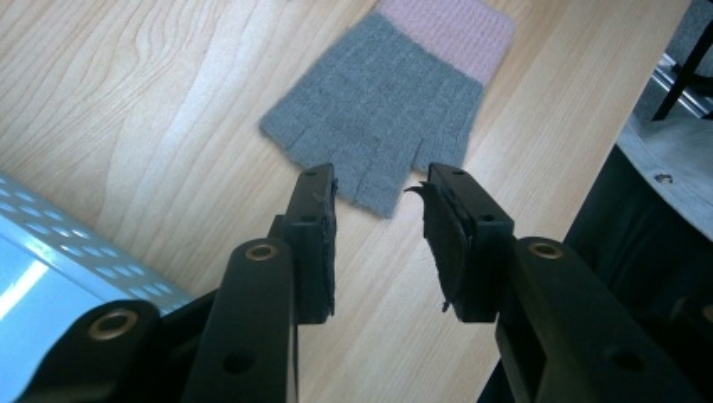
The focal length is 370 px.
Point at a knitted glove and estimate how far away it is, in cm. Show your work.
Position in the image: (375, 115)
Opposite edges: (343, 35), (464, 149)
Apparent size = sqrt((464 - 343)**2 + (149 - 35)**2) = 166 px
Actual size ~ 9.9 cm
Depth = focal length * actual size / apparent size = 370 * 9.9 / 166 = 22.1 cm
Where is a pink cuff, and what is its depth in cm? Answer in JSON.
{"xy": [461, 31], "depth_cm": 22.2}
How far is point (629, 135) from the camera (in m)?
0.269
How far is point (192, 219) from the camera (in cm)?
19.6
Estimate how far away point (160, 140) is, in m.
0.199
